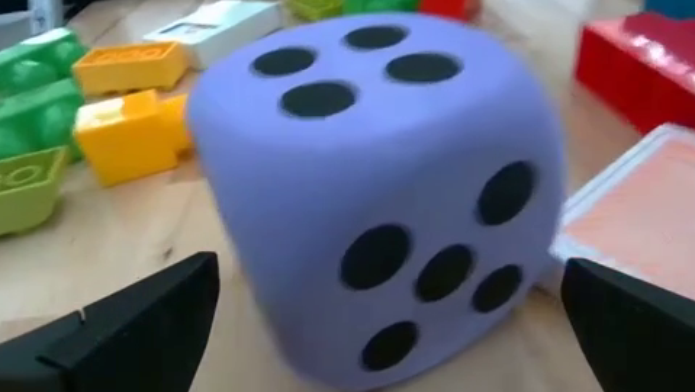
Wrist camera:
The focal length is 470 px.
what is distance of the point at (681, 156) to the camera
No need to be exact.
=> 17 centimeters
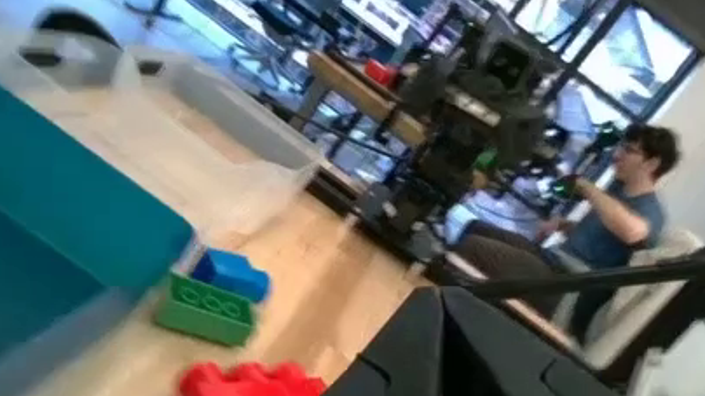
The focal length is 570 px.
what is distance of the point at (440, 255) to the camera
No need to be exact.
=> 77 centimeters
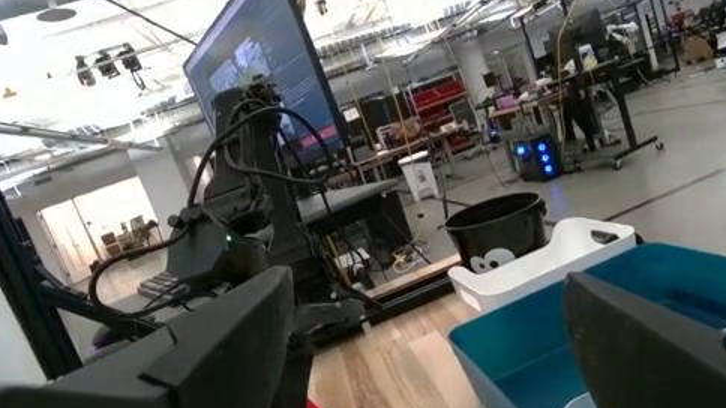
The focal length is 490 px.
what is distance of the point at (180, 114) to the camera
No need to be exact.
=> 483 centimeters
